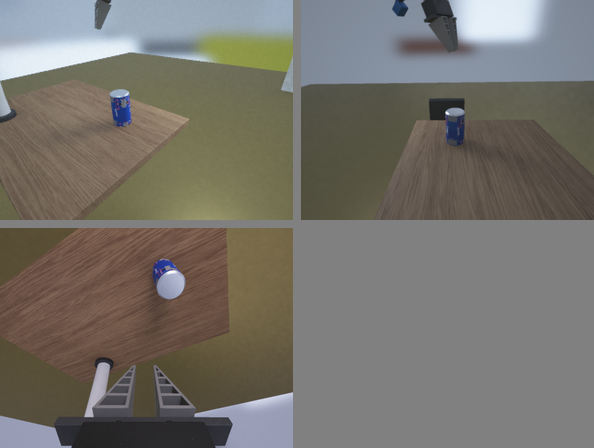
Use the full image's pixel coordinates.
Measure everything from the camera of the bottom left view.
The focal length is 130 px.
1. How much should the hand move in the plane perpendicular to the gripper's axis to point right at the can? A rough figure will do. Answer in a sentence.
Translate 0.05 metres to the right and 0.12 metres up.
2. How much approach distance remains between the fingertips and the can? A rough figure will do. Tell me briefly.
Something like 0.17 metres.
